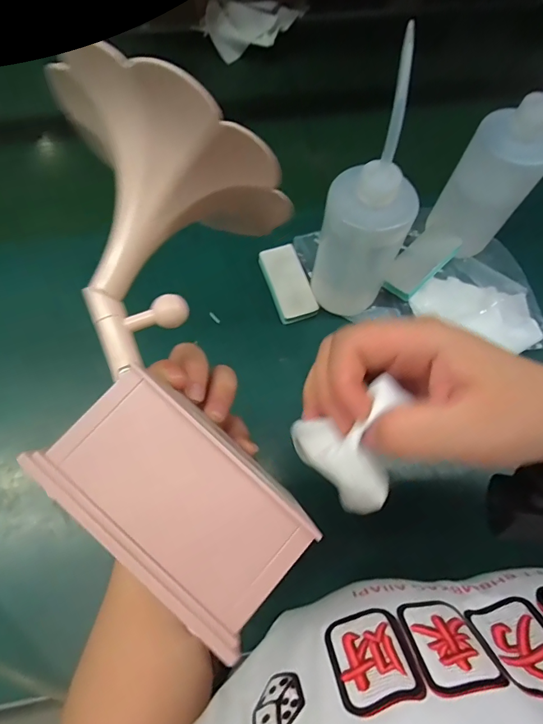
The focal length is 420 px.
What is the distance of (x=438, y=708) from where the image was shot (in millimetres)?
188

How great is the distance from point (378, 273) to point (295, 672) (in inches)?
13.33

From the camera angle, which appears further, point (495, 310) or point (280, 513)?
point (495, 310)

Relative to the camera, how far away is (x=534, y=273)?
0.955 m

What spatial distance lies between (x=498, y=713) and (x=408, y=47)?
0.377 metres

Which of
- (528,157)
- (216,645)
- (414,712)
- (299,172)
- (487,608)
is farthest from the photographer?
(299,172)

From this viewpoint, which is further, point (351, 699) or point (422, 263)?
point (422, 263)

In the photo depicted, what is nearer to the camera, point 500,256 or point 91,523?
point 91,523

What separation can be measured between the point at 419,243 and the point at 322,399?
310mm

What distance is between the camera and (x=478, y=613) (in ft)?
0.807

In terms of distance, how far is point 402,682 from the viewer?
0.655 ft

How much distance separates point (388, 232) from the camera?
0.367 m

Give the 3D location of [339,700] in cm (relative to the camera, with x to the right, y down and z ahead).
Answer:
(3.2, 16.1, 20.1)

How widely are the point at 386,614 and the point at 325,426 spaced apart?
0.376 feet

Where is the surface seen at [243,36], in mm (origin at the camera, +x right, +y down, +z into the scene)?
(-43, -489, 635)

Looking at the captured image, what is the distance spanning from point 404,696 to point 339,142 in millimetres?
586

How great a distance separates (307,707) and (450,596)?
0.360 ft

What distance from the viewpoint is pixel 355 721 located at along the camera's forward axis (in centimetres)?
18.9

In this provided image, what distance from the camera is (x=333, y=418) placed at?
0.739 feet

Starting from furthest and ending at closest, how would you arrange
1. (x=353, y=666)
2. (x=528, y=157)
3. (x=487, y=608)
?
(x=528, y=157) > (x=487, y=608) > (x=353, y=666)

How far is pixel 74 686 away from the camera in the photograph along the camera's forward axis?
0.301 m

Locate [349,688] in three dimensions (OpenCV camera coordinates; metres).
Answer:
(0.038, 0.159, 0.205)

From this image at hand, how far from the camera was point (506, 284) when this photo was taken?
0.458 meters
